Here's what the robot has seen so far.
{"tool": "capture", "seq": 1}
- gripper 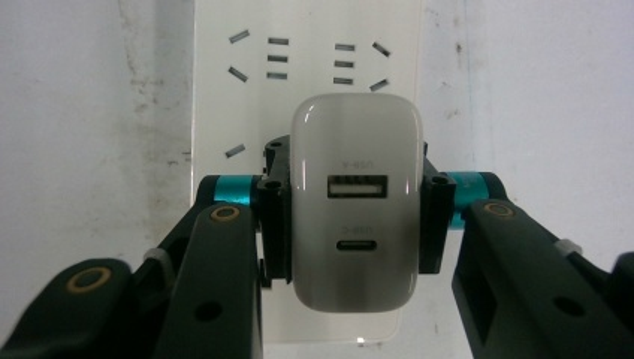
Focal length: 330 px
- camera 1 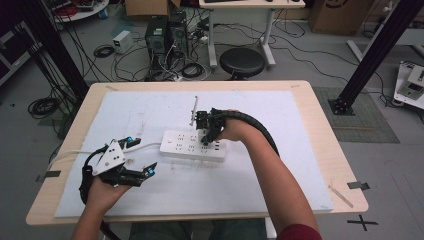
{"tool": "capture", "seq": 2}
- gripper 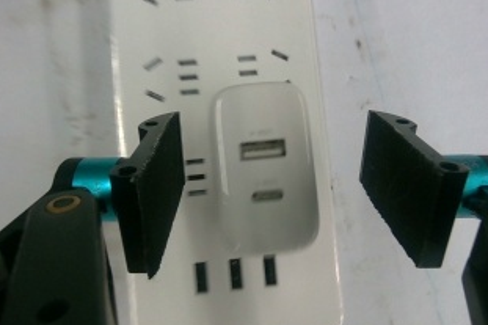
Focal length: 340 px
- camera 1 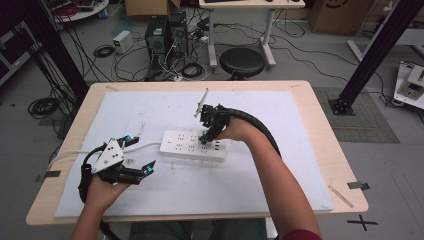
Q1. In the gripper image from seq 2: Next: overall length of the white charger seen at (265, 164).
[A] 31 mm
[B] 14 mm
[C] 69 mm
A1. [C] 69 mm

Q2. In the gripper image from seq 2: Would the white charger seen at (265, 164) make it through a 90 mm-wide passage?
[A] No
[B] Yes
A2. [B] Yes

